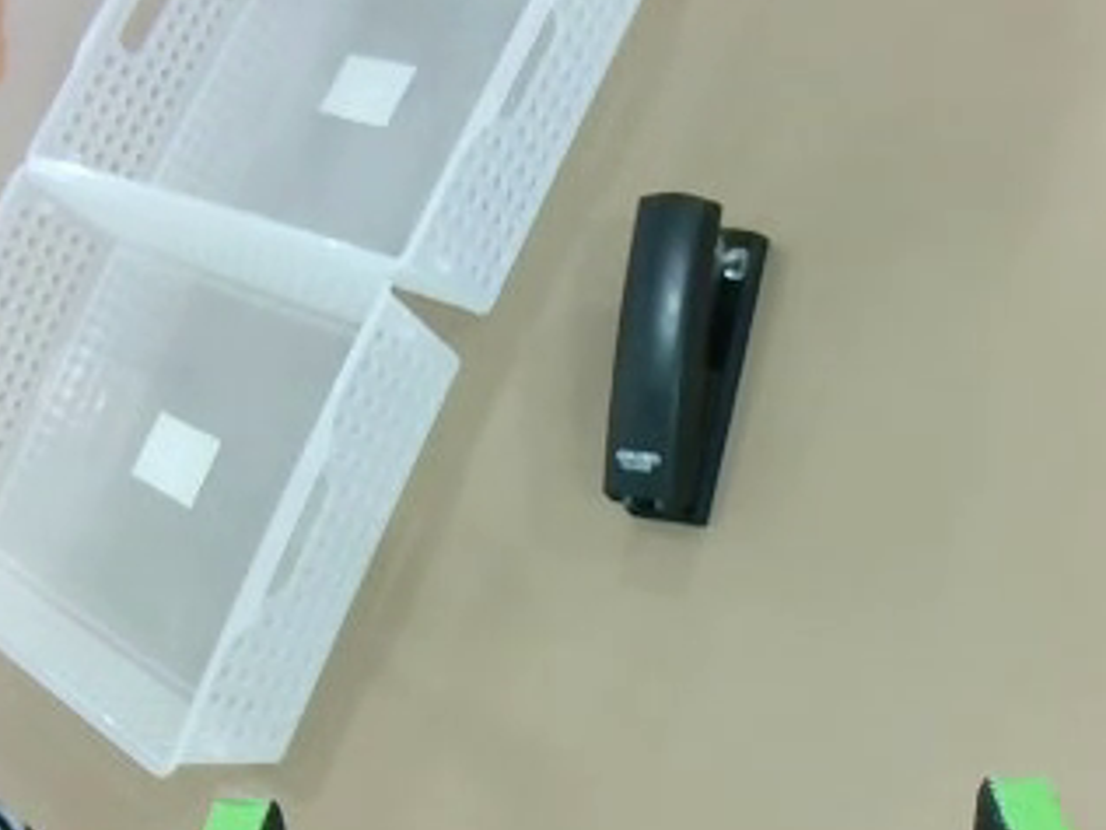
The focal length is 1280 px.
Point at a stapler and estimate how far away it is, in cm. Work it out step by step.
Pixel: (677, 355)
Edges: (646, 515), (708, 202)
Size in pixels = sqrt((708 - 646)**2 + (515 - 202)**2) = 319 px
Actual size ~ 11.4 cm
Distance from the camera = focal length * actual size / size in pixels = 1280 * 11.4 / 319 = 45.7 cm
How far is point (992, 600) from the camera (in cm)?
41.9
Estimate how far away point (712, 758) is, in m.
0.45
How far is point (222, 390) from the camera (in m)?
0.60
